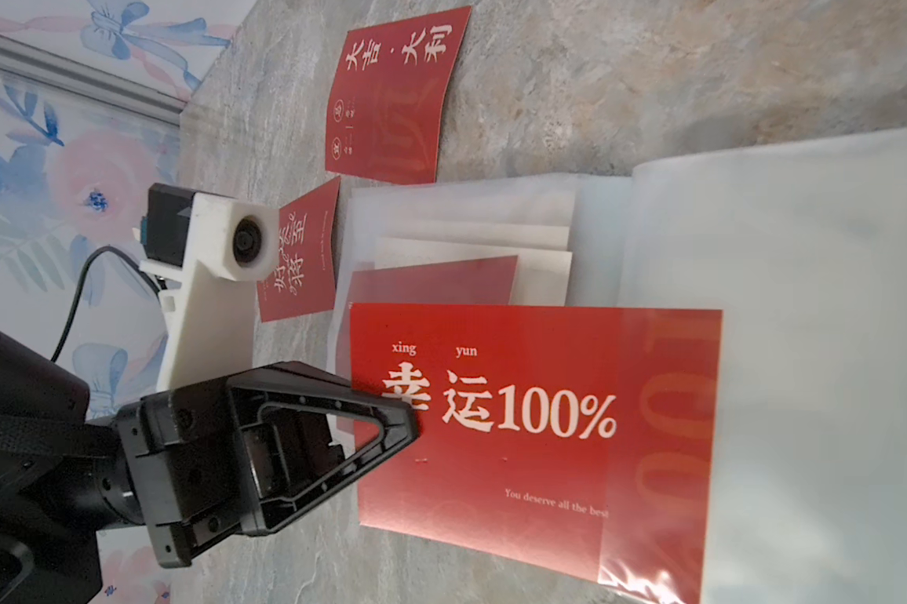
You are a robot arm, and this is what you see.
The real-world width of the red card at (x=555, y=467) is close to 12.3 cm.
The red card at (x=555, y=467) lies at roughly 20.1 cm from the camera.
